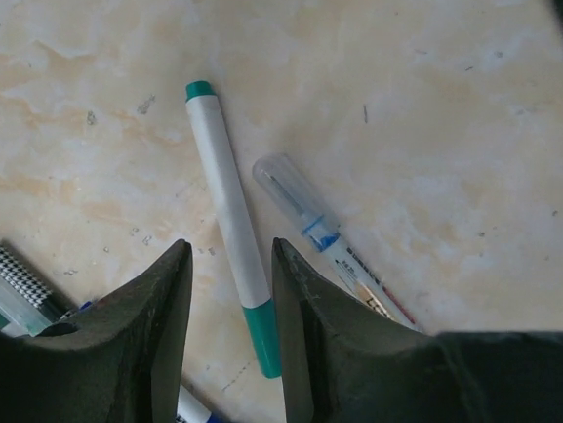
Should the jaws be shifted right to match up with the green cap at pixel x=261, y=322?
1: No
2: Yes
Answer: 2
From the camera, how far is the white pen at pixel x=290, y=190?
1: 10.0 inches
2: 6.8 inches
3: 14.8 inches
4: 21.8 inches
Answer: 2
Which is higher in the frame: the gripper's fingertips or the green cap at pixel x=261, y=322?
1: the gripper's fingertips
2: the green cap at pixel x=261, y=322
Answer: 1
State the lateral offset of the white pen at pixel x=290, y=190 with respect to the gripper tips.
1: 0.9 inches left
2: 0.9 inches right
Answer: 2
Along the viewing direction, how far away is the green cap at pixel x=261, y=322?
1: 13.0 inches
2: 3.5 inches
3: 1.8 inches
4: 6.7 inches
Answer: 4
